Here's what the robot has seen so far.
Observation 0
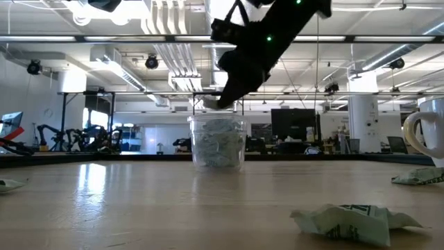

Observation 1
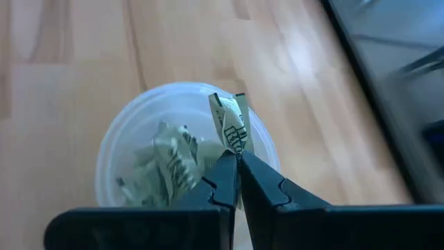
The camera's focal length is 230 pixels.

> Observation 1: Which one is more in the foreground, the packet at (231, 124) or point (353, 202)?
The packet at (231, 124).
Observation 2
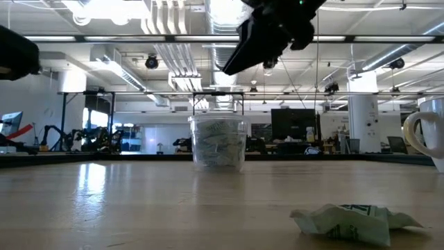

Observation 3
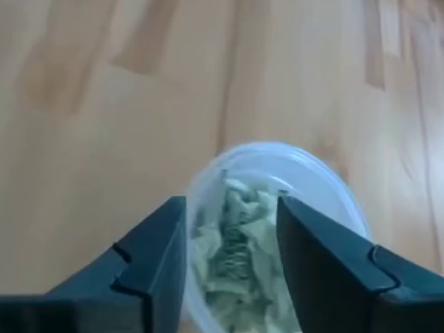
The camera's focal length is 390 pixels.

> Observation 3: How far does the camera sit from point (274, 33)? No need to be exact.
Approx. 35 centimetres.
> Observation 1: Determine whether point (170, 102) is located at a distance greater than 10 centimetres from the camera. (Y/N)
Y.
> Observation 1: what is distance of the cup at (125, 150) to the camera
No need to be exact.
Approx. 12 centimetres.
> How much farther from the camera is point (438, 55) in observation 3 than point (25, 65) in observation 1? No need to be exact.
27 centimetres.
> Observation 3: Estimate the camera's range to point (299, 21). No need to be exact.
Approx. 37 centimetres.
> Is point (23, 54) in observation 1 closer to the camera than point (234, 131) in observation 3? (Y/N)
Y.
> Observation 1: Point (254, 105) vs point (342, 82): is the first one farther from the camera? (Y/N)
N.
